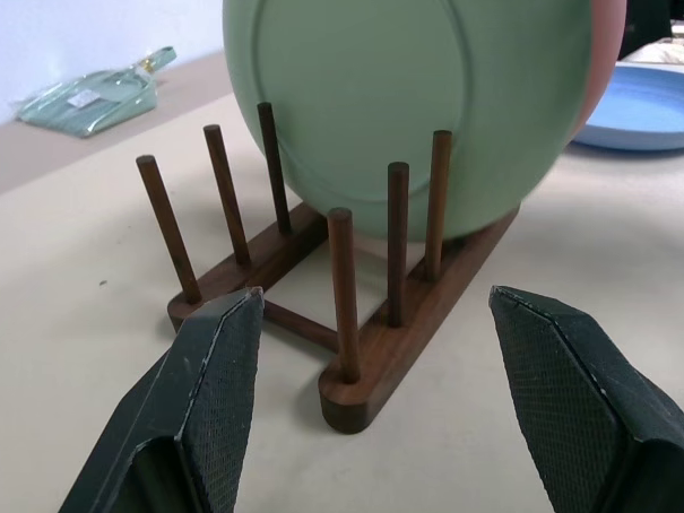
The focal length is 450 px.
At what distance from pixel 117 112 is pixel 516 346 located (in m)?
0.538

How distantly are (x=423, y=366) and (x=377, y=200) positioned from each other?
0.087 metres

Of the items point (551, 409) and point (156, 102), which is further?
point (156, 102)

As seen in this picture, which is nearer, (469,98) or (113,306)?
(469,98)

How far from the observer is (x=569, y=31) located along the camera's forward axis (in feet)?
0.527

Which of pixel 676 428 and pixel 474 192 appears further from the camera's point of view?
pixel 474 192

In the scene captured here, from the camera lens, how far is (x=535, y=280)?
254mm

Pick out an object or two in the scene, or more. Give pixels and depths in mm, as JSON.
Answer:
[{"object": "rack", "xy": [346, 319], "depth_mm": 162}, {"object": "green plate", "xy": [427, 92], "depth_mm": 191}]

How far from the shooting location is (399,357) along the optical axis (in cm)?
18.8

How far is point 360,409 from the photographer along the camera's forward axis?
0.564 ft

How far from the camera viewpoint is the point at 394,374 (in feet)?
0.616

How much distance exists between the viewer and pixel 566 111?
0.179 metres

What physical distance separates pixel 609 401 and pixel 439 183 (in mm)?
143

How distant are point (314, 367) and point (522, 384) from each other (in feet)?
0.440

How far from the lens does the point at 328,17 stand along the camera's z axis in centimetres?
19.9

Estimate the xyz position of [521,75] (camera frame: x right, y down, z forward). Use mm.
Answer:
(69, -70, 171)

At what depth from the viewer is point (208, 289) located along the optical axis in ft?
0.750

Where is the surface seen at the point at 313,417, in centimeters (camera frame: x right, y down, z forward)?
(-1.2, 6.9, 19.0)
